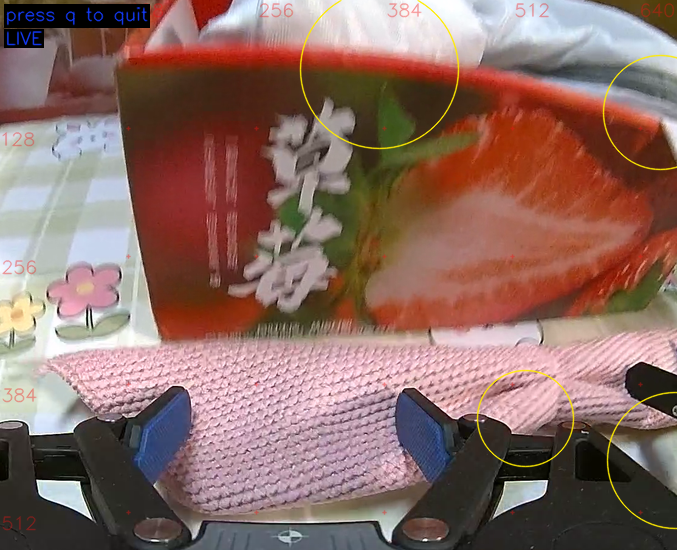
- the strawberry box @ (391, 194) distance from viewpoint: 16 cm
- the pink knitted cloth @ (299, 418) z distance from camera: 13 cm
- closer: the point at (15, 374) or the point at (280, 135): the point at (280, 135)
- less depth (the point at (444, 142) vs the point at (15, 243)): the point at (444, 142)
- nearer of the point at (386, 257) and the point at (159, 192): the point at (159, 192)
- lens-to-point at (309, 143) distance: 14 cm
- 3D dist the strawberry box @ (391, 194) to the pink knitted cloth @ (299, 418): 8 cm
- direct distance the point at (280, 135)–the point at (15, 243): 20 cm
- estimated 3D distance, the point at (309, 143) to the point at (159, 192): 5 cm
